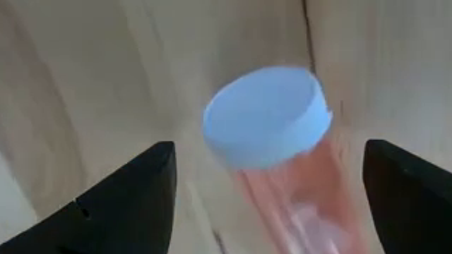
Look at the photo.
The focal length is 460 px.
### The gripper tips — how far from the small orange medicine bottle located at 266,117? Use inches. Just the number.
0.9

